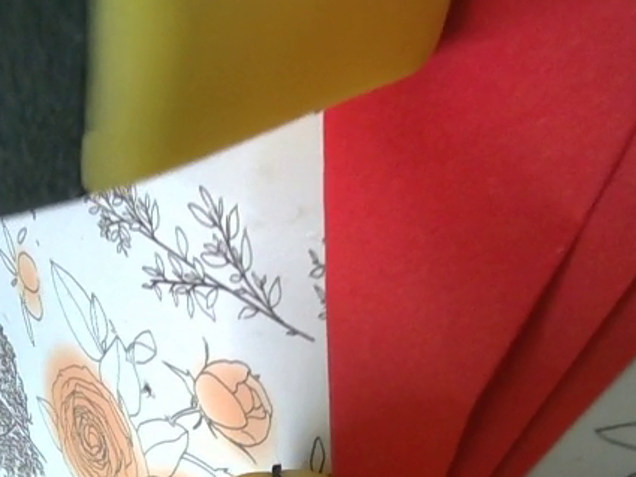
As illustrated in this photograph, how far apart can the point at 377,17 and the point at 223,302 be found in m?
0.06

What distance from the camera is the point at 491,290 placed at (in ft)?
0.22

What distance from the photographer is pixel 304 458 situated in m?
0.09

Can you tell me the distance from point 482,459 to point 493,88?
0.139 ft

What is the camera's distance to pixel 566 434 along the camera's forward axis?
2.53 inches

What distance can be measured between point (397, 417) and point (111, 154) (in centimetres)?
5.4

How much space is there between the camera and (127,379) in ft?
0.39

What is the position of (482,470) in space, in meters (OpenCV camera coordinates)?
(0.020, 0.028, 0.070)

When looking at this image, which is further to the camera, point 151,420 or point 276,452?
point 151,420

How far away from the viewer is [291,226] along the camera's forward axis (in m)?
0.08

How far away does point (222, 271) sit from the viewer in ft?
0.31

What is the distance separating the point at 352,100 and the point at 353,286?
0.02 m

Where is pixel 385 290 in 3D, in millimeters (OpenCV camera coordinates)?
(8, 7, 74)

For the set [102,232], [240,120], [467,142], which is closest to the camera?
[240,120]

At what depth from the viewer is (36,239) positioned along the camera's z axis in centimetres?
13.3

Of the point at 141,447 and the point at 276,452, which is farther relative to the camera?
the point at 141,447

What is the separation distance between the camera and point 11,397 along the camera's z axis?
16.4cm

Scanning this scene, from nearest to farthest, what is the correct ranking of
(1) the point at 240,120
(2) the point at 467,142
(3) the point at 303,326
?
(1) the point at 240,120 → (2) the point at 467,142 → (3) the point at 303,326

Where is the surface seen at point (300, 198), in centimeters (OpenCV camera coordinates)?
(-0.3, -0.5, 8.1)

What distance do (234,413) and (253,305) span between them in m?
0.02

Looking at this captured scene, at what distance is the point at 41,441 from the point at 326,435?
0.11m

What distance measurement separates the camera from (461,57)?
6.4cm

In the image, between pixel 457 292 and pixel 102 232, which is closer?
pixel 457 292
